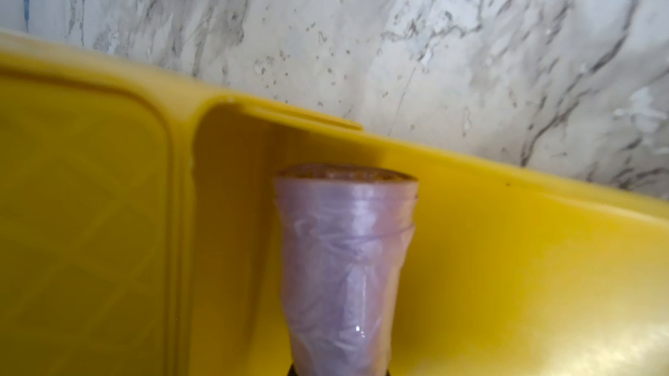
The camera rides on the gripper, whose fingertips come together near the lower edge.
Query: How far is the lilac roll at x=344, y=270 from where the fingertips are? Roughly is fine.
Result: About 2 in straight-line.
